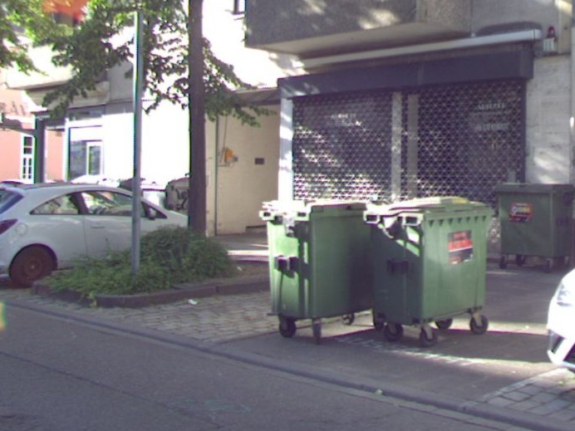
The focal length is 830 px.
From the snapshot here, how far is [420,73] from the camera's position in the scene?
14.6 m

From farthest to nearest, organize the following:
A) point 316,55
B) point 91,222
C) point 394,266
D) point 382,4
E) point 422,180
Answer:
point 316,55 > point 422,180 > point 382,4 > point 91,222 > point 394,266

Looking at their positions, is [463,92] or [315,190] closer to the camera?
[463,92]

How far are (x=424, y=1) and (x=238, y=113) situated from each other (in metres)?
3.59

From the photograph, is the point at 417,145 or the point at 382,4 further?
the point at 417,145

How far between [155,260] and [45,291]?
4.70 feet

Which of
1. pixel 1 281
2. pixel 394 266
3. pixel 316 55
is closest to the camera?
pixel 394 266

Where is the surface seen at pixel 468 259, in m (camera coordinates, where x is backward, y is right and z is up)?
(-7.81, 1.73, -0.41)

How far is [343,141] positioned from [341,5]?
9.24 ft

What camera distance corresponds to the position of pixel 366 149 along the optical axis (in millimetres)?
16191

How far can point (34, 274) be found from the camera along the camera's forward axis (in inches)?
493

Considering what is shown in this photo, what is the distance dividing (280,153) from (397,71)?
4.00 meters

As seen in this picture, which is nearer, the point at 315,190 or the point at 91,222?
the point at 91,222

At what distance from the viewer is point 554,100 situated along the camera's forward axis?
13.0m

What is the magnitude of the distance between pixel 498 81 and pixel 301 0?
14.1 feet

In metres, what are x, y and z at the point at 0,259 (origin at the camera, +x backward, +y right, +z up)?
(-12.20, -3.89, -0.57)

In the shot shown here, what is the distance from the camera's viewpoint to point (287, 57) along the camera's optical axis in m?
17.4

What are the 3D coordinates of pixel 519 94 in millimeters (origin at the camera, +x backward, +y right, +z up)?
(-13471, 3902, 1979)

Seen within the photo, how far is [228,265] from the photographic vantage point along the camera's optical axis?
1214cm

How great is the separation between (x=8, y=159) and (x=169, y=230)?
31.4m

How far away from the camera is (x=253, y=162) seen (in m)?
21.8

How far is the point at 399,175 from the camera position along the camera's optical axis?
15.7 meters

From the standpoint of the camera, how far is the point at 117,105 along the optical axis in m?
23.4
